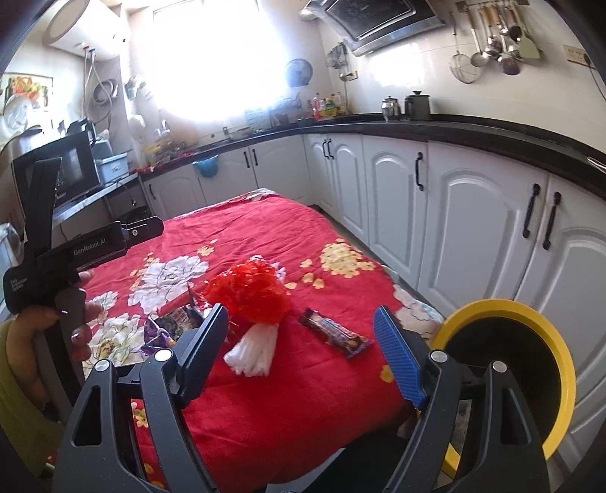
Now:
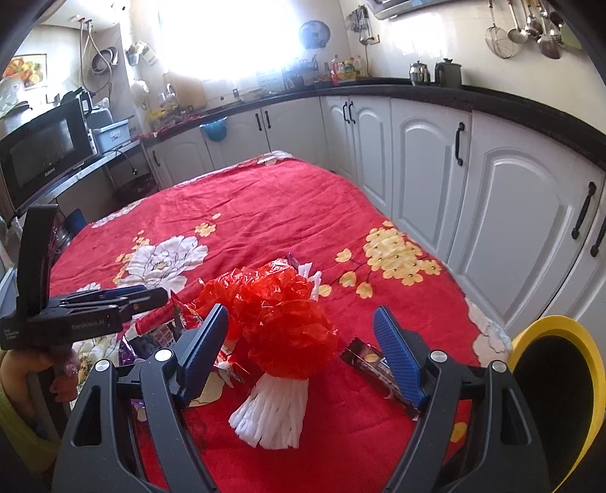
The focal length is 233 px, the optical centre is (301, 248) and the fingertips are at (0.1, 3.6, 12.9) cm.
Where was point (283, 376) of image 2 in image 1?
[259, 322]
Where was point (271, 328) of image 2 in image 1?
[251, 289]
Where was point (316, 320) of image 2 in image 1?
[276, 284]
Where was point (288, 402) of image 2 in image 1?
[262, 343]
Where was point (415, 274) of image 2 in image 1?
[354, 270]
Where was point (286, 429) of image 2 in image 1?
[260, 359]
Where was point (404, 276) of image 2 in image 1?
[346, 272]
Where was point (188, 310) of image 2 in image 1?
[198, 296]
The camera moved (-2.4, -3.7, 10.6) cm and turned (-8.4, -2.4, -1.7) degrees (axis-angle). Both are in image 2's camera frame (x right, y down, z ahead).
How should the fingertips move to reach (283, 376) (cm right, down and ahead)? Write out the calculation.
Same point in image 1: (259, 322)
Lens distortion: too large to triangulate
Depth ≈ 11.9 cm
Right of the camera ≈ -1.0 cm
Down from the camera ≈ 7.3 cm
Offset = (right, down, depth) − fingertips = (-1.0, 7.3, 11.9) − (0.1, 3.6, 12.9) = (-1.1, 3.7, -1.0) cm
Would closing now pinch that exact spot? no
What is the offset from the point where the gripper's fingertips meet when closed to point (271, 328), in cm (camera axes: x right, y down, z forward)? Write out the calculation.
Same point in image 1: (251, 289)
Lens distortion: small
With the camera's turn undone = (251, 289) rotated by (8.4, 2.4, 1.7) degrees = (261, 253)
Shift in y = 253 − 328 = -75 px
Pixels from centre = 253 − 248 = 5 px
Depth = (focal length × move down − pixels from centre × move ahead) ÷ shift = (233 × (-3.7) − 5 × 10.6) ÷ (-75) = (-862.1 − 53) ÷ (-75) = -915.1 ÷ (-75) = 12.2 cm
Right of the camera ≈ -1.6 cm
Down from the camera ≈ 4.4 cm
Offset = (right, down, depth) − fingertips = (-1.6, 4.4, 12.2) − (0.1, 3.6, 12.9) = (-1.7, 0.8, -0.7) cm
Would closing now pinch that exact spot? yes
